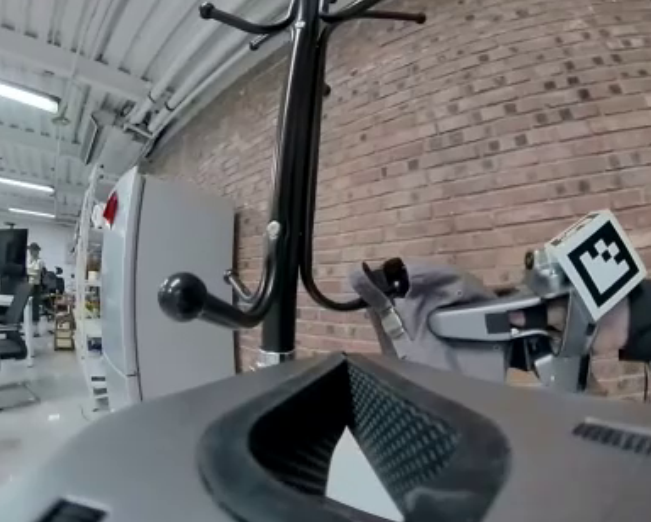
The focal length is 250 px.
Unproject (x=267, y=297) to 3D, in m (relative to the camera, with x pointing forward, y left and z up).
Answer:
(0.203, 0.047, -0.029)

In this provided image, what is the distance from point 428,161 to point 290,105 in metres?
0.722

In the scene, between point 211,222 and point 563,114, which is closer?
point 563,114

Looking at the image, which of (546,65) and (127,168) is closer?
(546,65)

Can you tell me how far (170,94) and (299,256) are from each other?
2469mm

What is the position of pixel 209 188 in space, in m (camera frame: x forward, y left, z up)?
(1.680, 0.822, 0.492)

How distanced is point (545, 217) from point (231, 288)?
1382 millimetres

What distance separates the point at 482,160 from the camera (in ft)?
2.273

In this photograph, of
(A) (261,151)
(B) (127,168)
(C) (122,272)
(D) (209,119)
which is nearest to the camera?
(C) (122,272)

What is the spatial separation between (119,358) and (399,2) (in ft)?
6.800

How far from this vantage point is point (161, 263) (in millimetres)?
1024

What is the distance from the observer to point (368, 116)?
94.7cm

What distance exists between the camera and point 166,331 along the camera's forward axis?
1.027 meters

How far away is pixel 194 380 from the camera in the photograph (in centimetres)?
110.9

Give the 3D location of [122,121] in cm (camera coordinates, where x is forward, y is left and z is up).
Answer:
(208.2, 217.1, 140.0)

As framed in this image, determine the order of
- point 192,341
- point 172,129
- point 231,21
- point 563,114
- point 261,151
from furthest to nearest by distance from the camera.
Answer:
point 172,129 → point 261,151 → point 192,341 → point 563,114 → point 231,21

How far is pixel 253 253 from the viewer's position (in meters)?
1.338

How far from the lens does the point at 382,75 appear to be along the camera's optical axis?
0.910 m

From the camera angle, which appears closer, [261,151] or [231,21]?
[231,21]

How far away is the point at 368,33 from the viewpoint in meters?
0.954

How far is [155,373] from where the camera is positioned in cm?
96.0

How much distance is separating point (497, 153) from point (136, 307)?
1.441 meters

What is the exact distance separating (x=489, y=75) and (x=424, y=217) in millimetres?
580
